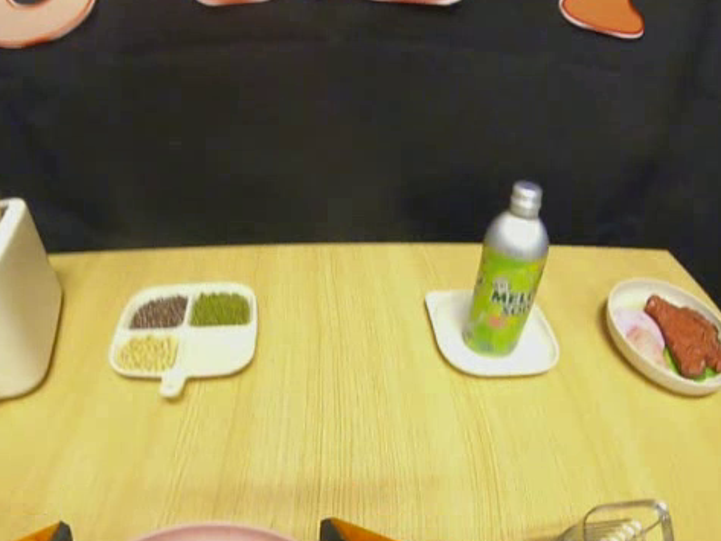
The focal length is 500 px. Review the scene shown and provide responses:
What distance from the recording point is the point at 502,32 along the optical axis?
0.607 meters

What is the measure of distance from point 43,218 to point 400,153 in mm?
628

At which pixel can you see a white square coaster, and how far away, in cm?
[532,357], 50.9 cm

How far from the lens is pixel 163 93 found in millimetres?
646

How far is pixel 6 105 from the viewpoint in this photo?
24.59 inches

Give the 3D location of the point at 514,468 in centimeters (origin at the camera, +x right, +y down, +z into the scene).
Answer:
(14.4, 18.2, 38.6)

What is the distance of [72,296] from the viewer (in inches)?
23.90

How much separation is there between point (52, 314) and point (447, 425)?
46.1cm

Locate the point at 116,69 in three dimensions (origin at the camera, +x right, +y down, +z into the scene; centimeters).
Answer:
(-32.3, -35.1, 61.4)

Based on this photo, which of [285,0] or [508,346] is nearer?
[508,346]

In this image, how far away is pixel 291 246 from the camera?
2.406 feet

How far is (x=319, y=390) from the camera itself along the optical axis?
46.7 cm

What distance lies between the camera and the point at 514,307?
47.0cm

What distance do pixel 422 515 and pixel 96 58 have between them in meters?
0.758

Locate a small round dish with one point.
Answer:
[671,337]

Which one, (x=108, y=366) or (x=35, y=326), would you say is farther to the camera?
(x=108, y=366)

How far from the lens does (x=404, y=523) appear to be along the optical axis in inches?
13.29

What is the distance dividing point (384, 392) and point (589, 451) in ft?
0.698

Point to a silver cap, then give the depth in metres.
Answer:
[528,197], 0.430 metres

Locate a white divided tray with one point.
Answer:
(183, 332)

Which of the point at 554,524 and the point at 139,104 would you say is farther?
the point at 139,104

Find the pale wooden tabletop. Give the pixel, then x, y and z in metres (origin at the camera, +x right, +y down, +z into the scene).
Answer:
[365,447], at (0.011, 0.170, 0.406)
